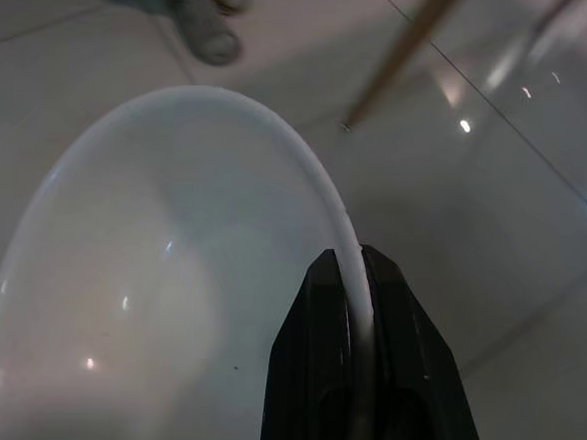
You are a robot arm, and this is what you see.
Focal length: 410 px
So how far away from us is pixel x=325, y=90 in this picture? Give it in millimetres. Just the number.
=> 883
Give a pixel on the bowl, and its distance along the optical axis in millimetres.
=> x=161, y=274, 150 mm
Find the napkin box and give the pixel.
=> No napkin box in this image
